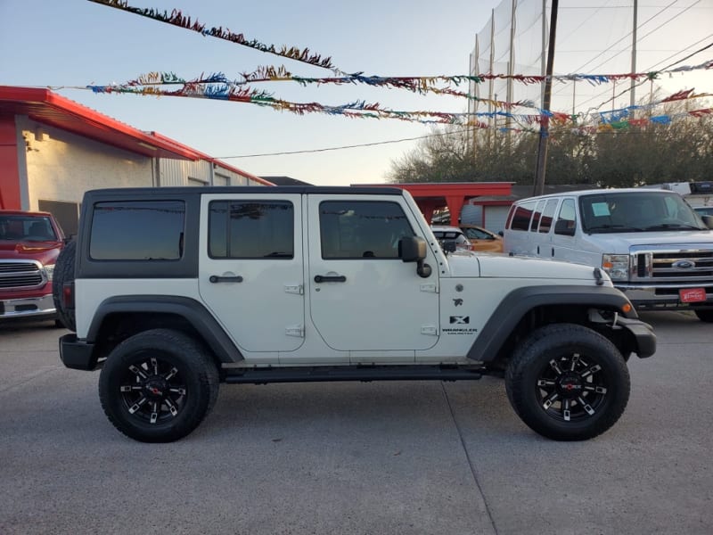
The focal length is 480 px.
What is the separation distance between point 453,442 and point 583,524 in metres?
1.13

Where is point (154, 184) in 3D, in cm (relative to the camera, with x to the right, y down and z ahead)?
(-756, -312, 1786)

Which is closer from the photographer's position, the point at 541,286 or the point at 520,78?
the point at 541,286

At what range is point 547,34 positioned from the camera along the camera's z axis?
24078 mm

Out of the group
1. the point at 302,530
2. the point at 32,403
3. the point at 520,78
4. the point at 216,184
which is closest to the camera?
the point at 302,530

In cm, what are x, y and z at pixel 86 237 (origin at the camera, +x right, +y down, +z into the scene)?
(-210, -23, 371)

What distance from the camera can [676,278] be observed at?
6625mm

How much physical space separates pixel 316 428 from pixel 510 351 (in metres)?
1.70

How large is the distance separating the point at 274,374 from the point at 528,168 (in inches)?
1123

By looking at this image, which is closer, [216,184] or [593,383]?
[593,383]

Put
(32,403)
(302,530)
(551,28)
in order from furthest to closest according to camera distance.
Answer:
(551,28) > (32,403) > (302,530)

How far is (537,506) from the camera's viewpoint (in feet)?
9.03

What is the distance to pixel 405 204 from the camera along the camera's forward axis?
3.74 metres

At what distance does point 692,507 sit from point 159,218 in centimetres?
401

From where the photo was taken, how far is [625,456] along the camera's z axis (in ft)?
10.9

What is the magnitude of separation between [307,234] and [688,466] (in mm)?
3073

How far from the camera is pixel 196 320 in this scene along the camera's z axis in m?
3.56

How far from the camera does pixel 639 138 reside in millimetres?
26484

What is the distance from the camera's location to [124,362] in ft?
11.7

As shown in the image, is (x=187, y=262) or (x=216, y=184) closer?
(x=187, y=262)

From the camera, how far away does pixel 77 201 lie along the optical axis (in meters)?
13.6

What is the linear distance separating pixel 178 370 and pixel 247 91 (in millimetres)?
4777

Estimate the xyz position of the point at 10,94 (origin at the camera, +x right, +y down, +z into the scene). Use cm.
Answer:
(-728, -365, 1003)
